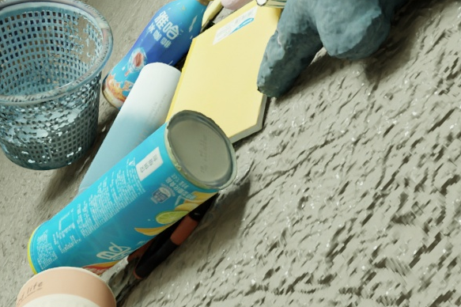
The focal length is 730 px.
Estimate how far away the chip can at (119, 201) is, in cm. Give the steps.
Edge pixels: (35, 273), (217, 124)
True size across the line of sight ~ 19.6 cm
Size in pixels = sqrt((217 - 35)**2 + (273 - 124)**2) = 235 px
Distance from the camera = focal length * true size / size in pixels = 730 * 19.6 / 235 = 60.9 cm
